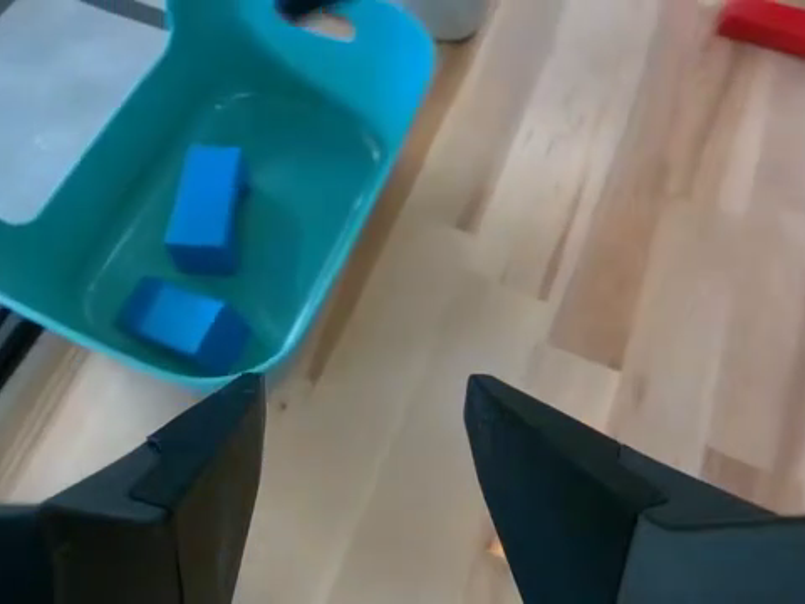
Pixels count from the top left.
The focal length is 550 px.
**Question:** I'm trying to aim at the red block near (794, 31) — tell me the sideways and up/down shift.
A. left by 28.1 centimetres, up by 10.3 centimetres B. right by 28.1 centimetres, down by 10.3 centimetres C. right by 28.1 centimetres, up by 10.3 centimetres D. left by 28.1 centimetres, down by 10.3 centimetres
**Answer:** C

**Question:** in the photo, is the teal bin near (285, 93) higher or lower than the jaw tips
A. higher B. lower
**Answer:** A

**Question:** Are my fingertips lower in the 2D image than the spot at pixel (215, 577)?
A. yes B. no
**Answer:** B

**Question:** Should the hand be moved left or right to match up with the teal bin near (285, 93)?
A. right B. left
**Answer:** B

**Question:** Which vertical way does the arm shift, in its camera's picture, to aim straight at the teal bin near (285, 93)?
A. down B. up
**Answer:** B

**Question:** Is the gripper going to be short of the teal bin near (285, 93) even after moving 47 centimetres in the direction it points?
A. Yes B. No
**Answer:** B

